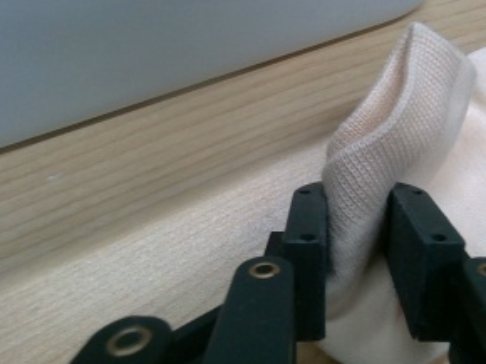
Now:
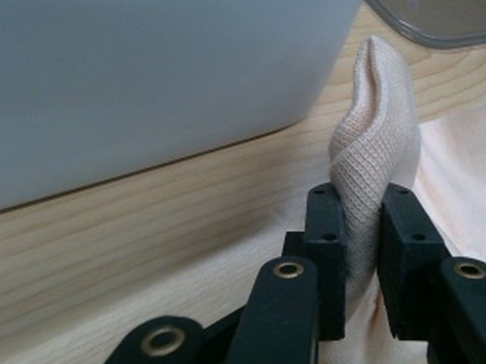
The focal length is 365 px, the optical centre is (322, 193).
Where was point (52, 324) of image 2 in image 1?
[222, 181]
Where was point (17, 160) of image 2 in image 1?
[185, 34]
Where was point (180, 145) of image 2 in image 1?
[308, 30]
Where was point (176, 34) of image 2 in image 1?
out of view
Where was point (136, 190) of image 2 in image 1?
[271, 78]
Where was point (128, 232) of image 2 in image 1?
[270, 111]
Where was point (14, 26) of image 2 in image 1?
out of view
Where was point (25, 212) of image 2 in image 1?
[186, 97]
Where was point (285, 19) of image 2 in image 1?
out of view
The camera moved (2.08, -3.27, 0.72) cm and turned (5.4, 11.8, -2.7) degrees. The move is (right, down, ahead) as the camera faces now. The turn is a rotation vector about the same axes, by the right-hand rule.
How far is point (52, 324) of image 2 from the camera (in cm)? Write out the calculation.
Match in image 1: (222, 181)
Lens distortion: small
With the camera's turn undone = (222, 181) rotated by (-5.4, -11.8, 2.7) degrees = (135, 209)
Parallax in y = 209 − 324 = -115 px
Pixels from centre = 209 − 193 = 16 px
Depth = (focal length × move down − pixels from centre × move ahead) ÷ parallax = (365 × (-3.27) − 16 × 0.72) ÷ (-115) = (-1193.55 − 11.52) ÷ (-115) = -1205.07 ÷ (-115) = 10.5 cm
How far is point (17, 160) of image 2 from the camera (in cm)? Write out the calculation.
Match in image 1: (185, 34)
Lens distortion: small
With the camera's turn undone = (185, 34) rotated by (-5.4, -11.8, 2.7) degrees = (106, 51)
Parallax in y = 51 − 160 = -109 px
Pixels from centre = 51 − 193 = -142 px
Depth = (focal length × move down − pixels from centre × move ahead) ÷ parallax = (365 × (-3.27) − (-142) × 0.72) ÷ (-109) = (-1193.55 − (-102.24)) ÷ (-109) = -1091.31 ÷ (-109) = 10.0 cm
